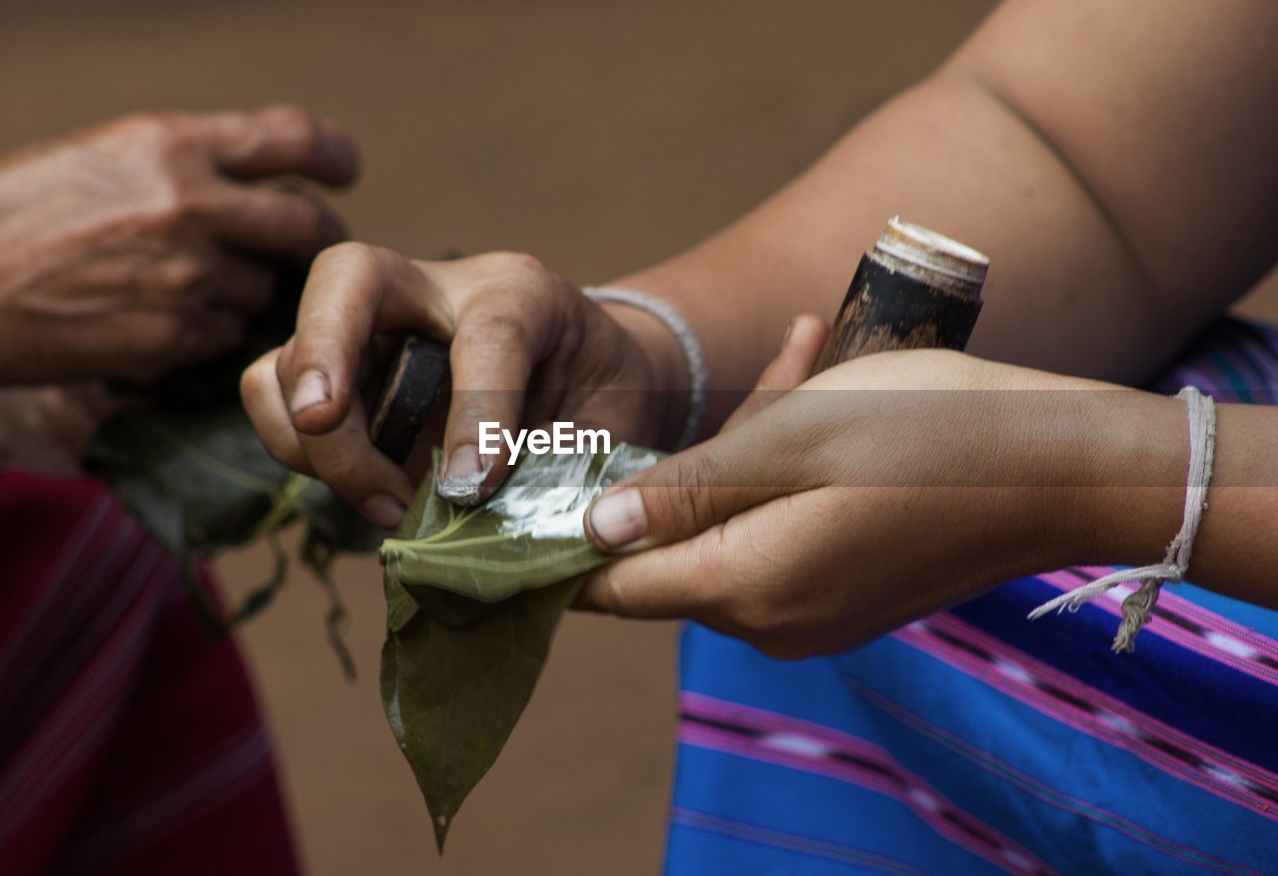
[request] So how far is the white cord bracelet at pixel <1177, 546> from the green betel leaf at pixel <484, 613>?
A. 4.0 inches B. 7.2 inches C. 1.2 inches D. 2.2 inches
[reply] B
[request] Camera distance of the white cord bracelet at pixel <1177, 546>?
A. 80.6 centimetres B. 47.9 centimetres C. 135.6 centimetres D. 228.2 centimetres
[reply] B
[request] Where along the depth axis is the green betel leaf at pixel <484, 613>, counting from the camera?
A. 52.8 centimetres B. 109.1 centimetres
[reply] A
